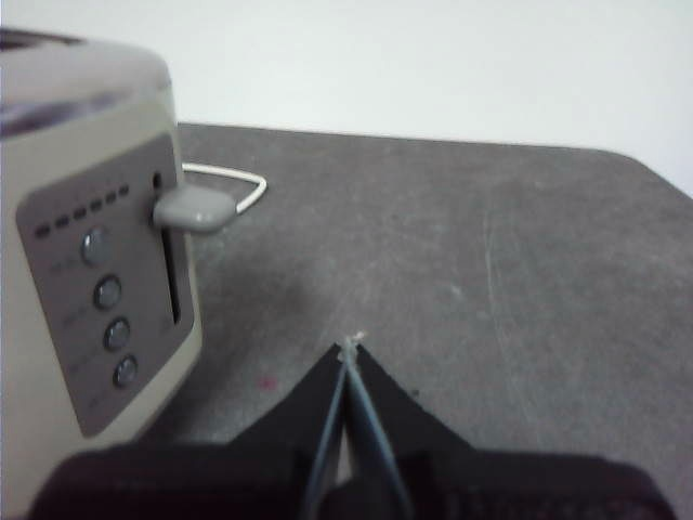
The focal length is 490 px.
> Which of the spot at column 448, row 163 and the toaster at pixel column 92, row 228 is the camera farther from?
spot at column 448, row 163
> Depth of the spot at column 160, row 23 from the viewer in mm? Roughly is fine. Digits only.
651
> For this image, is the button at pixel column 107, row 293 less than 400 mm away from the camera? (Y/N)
Y.
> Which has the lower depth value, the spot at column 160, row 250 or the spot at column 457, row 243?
spot at column 160, row 250
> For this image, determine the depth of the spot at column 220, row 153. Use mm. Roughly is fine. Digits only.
618
